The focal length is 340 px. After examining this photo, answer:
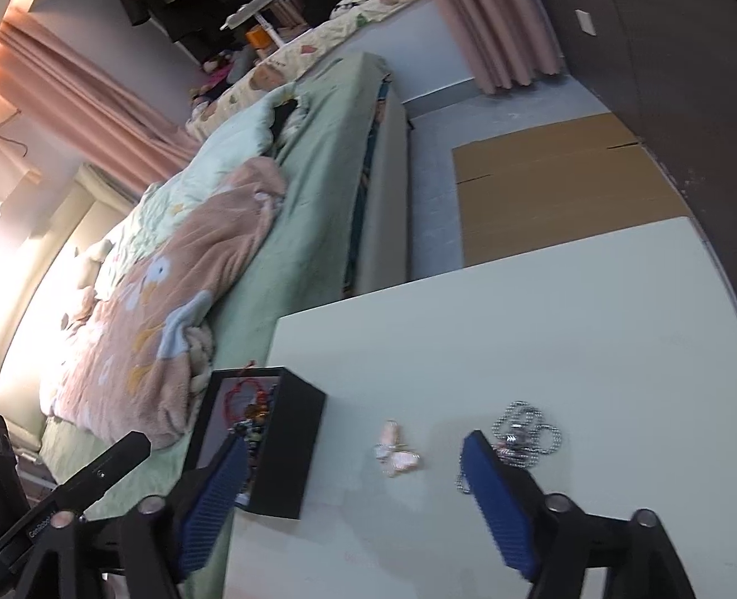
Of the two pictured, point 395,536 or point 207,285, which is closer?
point 395,536

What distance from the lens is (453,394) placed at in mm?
238

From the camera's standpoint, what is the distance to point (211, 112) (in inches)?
63.69

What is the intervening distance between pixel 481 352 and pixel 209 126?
2.048 m

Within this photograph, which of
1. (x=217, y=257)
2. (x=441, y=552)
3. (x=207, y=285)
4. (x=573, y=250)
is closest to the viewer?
(x=441, y=552)

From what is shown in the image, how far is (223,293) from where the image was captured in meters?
0.512

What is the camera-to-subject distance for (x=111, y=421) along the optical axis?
395mm

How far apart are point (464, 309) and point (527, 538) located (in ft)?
0.739

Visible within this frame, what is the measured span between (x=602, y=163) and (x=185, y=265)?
1.131 m

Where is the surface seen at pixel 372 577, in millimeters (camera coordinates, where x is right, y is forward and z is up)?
(5, 181, -191)

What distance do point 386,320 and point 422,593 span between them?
0.749ft

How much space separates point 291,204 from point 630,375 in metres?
0.559

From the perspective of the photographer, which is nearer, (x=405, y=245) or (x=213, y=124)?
(x=405, y=245)

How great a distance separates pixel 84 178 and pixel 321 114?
6.993 ft

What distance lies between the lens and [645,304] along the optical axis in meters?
0.188

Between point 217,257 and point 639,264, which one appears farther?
point 217,257

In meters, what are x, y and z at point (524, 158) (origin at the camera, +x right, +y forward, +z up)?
(0.523, 1.006, 0.490)

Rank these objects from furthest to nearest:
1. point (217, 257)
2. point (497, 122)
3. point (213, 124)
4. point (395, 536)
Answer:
point (213, 124) > point (497, 122) > point (217, 257) > point (395, 536)

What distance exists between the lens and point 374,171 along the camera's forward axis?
873 millimetres

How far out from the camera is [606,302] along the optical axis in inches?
8.18

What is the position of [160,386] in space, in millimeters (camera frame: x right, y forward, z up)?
(-280, 391, -110)

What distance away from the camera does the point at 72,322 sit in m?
1.208

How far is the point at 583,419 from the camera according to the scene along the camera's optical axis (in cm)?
17.7
